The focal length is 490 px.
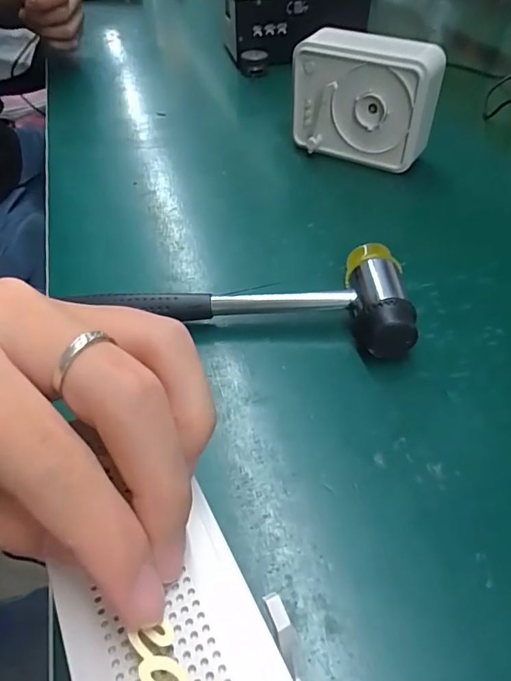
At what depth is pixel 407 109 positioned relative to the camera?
411mm

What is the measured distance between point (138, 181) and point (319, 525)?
354 millimetres

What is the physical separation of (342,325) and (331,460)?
10.1cm

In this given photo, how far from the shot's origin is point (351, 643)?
19.7 cm

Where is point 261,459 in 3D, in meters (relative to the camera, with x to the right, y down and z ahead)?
(0.003, 0.062, 0.255)

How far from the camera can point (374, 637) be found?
0.651ft

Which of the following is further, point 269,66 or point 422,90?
point 269,66

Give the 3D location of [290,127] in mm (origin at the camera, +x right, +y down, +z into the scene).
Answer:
(35, -218, 497)

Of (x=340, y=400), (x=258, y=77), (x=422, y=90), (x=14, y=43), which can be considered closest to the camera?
(x=340, y=400)

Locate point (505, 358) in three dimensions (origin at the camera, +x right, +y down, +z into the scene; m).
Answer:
(0.154, 0.011, 0.300)

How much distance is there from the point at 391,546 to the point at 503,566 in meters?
0.049

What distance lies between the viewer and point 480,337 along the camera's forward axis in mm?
311

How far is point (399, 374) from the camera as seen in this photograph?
0.966 feet

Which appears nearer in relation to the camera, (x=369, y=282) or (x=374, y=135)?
(x=369, y=282)

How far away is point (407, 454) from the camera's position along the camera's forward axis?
0.835ft

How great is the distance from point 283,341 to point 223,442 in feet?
0.335

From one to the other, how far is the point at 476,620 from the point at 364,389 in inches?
4.97

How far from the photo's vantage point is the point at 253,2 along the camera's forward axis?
2.017 ft

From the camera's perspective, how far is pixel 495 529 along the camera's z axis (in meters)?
0.228

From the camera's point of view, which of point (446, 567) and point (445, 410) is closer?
point (446, 567)

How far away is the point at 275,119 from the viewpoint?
1.706 feet

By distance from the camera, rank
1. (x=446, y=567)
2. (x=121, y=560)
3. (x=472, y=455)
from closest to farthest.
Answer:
(x=121, y=560) < (x=446, y=567) < (x=472, y=455)
